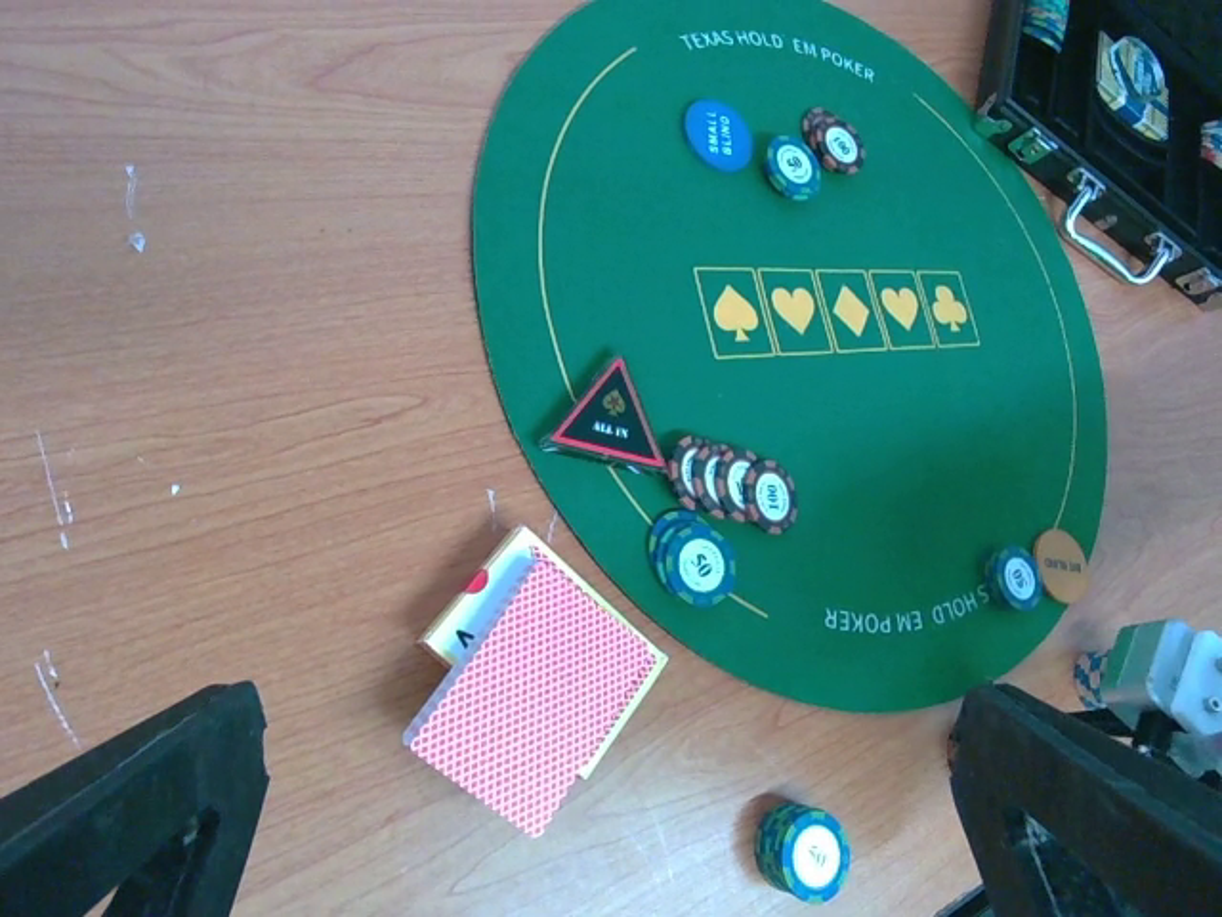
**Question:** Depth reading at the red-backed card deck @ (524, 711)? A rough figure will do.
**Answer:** About 297 millimeters from the camera.

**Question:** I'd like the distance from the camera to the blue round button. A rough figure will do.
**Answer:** I'd say 454 millimeters.

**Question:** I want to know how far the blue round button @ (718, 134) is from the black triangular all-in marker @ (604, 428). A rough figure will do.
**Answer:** About 216 millimeters.

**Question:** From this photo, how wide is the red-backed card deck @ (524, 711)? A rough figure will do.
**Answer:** 88 millimeters or so.

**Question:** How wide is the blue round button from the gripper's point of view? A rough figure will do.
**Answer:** About 49 millimeters, judging by the image.

